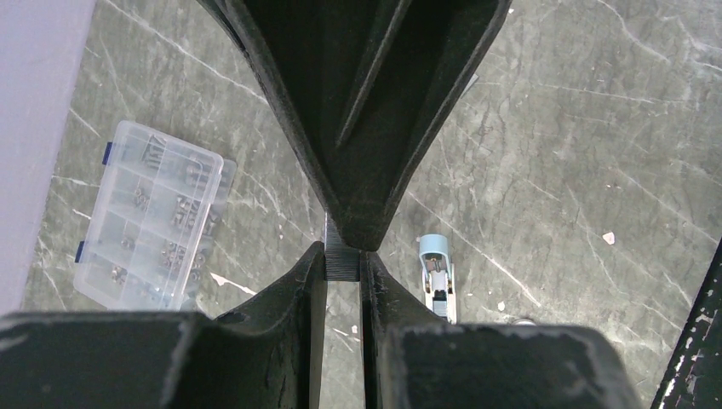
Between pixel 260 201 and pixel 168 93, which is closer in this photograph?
pixel 260 201

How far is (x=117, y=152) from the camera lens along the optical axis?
0.400 meters

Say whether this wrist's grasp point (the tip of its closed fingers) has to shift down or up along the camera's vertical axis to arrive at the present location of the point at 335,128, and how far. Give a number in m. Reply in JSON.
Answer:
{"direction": "up", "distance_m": 0.038}

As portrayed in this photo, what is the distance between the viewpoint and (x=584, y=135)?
1.029ft

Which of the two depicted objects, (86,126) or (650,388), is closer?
(650,388)

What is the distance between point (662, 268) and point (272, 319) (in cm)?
34.8

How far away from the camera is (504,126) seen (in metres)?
0.332

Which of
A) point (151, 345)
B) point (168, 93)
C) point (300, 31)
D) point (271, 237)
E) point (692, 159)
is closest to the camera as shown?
point (151, 345)

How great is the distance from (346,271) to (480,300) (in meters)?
0.247

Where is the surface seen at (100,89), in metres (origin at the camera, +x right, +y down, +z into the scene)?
(-0.329, -0.149, 0.461)

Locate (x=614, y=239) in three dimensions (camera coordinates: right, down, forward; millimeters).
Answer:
(215, 27, 307)

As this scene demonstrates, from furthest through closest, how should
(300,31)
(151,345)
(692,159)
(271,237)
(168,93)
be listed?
(168,93)
(271,237)
(692,159)
(300,31)
(151,345)

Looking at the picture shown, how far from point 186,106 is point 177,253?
171 millimetres

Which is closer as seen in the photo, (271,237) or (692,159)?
(692,159)

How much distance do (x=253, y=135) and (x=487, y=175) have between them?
9.73 inches

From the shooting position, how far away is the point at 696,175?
0.292 metres

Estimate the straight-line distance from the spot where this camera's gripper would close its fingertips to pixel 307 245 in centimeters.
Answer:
24.0

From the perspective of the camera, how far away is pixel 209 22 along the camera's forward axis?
41.8cm

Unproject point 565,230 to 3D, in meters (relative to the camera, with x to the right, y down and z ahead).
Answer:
(0.179, 0.021, 0.317)

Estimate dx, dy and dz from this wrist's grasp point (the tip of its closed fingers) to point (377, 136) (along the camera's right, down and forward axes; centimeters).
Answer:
(1.1, -3.7, -4.8)

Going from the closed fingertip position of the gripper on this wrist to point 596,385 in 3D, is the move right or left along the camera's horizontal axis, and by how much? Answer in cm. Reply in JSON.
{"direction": "right", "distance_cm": 2.6}

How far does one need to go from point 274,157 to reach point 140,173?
14.8cm

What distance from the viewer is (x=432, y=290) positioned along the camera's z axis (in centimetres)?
33.1

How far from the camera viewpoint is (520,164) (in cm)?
32.8

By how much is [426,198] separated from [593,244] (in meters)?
0.146

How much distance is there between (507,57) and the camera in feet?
1.086

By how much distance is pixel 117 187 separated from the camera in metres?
0.403
